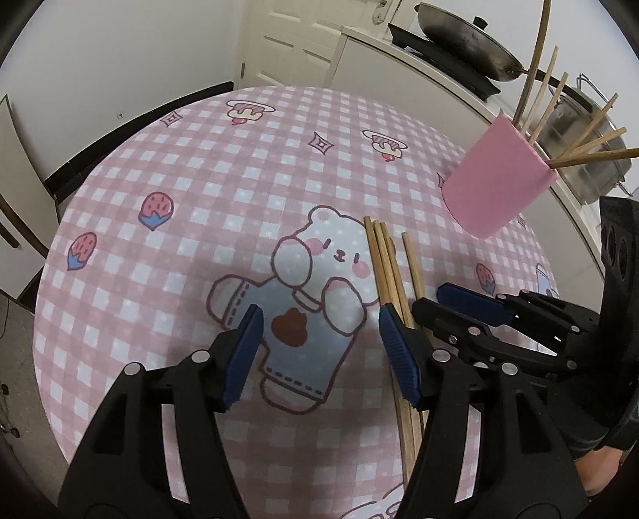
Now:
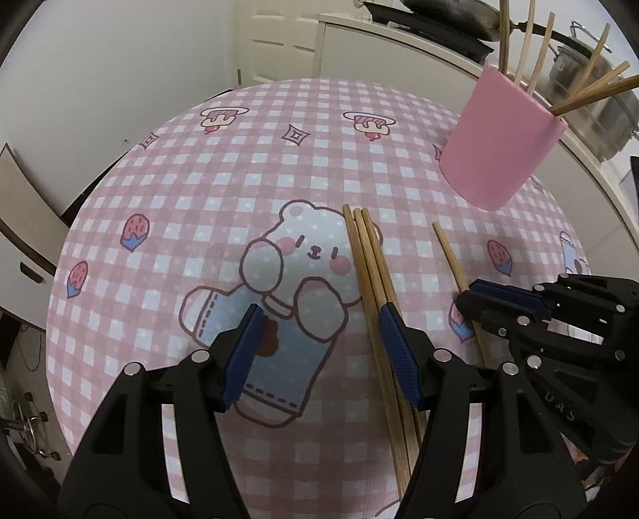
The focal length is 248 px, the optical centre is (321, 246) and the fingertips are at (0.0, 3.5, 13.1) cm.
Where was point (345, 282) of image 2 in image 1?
[365, 284]
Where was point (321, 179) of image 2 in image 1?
[345, 189]
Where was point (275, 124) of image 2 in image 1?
[302, 129]
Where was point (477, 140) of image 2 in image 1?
[481, 178]
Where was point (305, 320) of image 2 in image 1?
[331, 315]
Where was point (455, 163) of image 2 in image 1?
[456, 193]
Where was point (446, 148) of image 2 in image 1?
[450, 179]
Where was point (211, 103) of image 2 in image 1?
[236, 94]
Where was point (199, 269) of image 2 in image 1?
[230, 257]
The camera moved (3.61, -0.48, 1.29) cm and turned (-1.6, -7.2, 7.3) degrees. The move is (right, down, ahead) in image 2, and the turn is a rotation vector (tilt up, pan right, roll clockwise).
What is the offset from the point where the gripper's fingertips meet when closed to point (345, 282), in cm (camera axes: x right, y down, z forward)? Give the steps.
Same point in image 1: (365, 284)
Lens distortion: small
Corrected for the turn = (365, 284) rotated by (1.6, 7.2, -7.3) degrees = (402, 270)
Disparity in x = 402 - 345 = 57 px
Pixels from centre = 402 - 321 = 81 px
Depth = (focal length × move right - pixels from centre × move ahead) / disparity = (248 × 3.61 - 81 × 1.29) / 57 = (895.28 - 104.49) / 57 = 790.79 / 57 = 13.9 cm
Right of the camera = (x - centre x) × depth / focal length = (345 - 321) × 13.9 / 248 = 1.3 cm
Down from the camera = (y - centre y) × depth / focal length = (282 - 246) × 13.9 / 248 = 2.0 cm
From the fingertips = (right, down, depth) - fingertips = (1.3, 2.0, 13.9) - (0.0, 3.5, 13.1) = (1.3, -1.5, 0.8) cm
Between the fingers? maybe
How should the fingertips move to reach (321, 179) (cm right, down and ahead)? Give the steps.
Same point in image 1: (345, 189)
Lens distortion: small
Corrected for the turn = (345, 189) rotated by (1.6, 7.2, -7.3) degrees = (369, 176)
Disparity in x = 369 - 321 = 48 px
Pixels from centre = 369 - 321 = 48 px
Depth = (focal length × move right - pixels from centre × move ahead) / disparity = (248 × 3.61 - 48 × 1.29) / 48 = (895.28 - 61.92) / 48 = 833.36 / 48 = 17.4 cm
Right of the camera = (x - centre x) × depth / focal length = (321 - 321) × 17.4 / 248 = 0.0 cm
Down from the camera = (y - centre y) × depth / focal length = (179 - 246) × 17.4 / 248 = -4.7 cm
From the fingertips = (right, down, depth) - fingertips = (0.0, -4.7, 17.4) - (0.0, 3.5, 13.1) = (0.0, -8.2, 4.3) cm
Between the fingers? no
